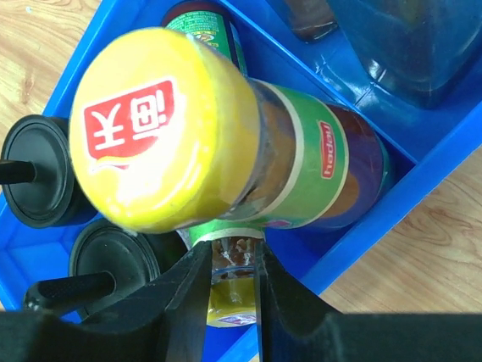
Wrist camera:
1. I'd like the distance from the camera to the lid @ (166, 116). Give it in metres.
Close to 0.08 metres.
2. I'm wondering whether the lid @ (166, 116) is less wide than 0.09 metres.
Yes.
